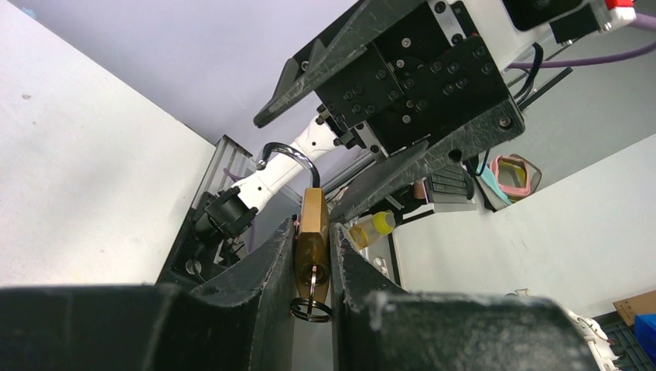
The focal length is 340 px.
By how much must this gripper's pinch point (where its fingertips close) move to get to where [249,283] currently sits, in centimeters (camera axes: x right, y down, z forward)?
(-1.3, 0.5, -7.0)

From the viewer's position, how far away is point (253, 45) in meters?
0.726

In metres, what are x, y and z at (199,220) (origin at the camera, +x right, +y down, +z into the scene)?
(-0.239, 0.058, 0.630)

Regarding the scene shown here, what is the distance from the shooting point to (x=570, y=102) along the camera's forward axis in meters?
2.529

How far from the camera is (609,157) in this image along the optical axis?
216.9 centimetres

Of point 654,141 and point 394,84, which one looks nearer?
point 394,84

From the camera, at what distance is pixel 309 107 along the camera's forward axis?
0.828 meters

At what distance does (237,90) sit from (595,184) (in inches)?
93.71

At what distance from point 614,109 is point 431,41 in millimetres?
2901

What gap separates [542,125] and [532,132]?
3.30 inches

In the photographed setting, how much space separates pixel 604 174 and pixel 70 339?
2.789m

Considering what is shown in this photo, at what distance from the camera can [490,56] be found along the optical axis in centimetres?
17.3

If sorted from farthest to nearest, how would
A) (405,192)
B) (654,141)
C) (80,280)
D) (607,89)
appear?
1. (607,89)
2. (654,141)
3. (405,192)
4. (80,280)

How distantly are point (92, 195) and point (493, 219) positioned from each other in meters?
2.564

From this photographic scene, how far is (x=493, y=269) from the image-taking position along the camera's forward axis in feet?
7.492

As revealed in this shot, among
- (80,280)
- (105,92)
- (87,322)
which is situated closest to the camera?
(87,322)

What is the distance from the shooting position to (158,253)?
0.577 metres

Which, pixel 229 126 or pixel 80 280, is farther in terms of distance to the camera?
pixel 229 126

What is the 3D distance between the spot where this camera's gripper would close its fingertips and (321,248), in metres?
0.036

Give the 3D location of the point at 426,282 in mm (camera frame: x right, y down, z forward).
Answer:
(782, 723, 2599)

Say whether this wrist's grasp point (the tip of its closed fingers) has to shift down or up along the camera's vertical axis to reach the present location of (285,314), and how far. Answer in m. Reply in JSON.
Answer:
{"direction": "down", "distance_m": 0.019}

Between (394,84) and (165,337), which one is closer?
(165,337)

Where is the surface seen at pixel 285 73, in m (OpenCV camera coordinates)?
(-0.025, -0.072, 0.207)

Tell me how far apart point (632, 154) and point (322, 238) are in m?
2.768

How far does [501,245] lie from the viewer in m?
2.340

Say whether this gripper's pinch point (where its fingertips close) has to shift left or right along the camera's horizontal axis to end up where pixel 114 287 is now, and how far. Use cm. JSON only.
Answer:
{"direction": "left", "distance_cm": 1.7}

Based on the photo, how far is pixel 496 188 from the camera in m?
2.568
